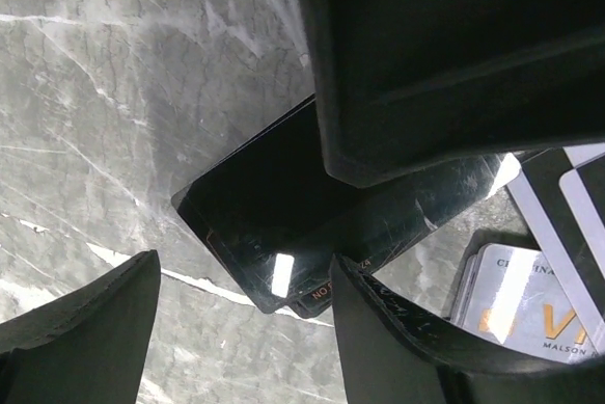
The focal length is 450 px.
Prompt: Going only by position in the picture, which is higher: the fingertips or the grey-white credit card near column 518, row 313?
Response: The fingertips.

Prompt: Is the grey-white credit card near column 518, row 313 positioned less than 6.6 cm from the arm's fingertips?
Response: No.

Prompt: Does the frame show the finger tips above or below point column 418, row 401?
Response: Above.

